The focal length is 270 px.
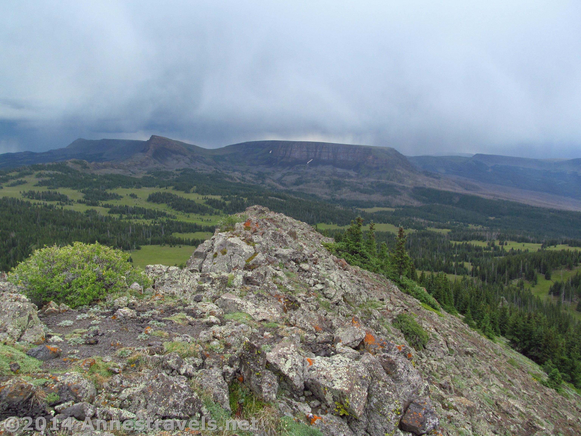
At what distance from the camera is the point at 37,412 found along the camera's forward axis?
22.7ft

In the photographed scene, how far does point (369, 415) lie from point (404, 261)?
200 feet

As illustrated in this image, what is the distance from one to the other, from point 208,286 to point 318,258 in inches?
709

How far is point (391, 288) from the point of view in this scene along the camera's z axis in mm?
43656

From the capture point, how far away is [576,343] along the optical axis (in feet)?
214

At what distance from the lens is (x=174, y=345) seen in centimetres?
1182

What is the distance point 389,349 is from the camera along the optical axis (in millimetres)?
14359

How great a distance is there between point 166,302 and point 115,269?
5.90m

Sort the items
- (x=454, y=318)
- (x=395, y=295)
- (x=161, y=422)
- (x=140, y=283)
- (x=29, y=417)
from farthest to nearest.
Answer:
(x=454, y=318) > (x=395, y=295) > (x=140, y=283) > (x=161, y=422) > (x=29, y=417)

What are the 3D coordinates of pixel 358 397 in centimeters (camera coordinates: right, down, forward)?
(266, 703, 1045)

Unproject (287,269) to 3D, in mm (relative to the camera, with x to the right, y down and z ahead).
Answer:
(-394, 5779, 29938)

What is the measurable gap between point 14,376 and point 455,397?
24.6m

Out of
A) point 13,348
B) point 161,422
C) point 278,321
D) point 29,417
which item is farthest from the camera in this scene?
point 278,321

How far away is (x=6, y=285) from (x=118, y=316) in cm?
829

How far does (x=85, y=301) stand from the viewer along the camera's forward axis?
17.0 m

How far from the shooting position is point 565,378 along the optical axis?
5478 cm

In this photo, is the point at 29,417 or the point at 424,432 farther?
the point at 424,432

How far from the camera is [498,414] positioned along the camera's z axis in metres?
21.9

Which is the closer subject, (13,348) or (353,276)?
(13,348)

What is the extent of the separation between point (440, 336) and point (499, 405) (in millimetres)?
8164

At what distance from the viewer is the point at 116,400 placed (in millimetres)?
8305

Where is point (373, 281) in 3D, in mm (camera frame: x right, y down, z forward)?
(13036, 9974, 41812)

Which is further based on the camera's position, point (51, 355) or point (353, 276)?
point (353, 276)
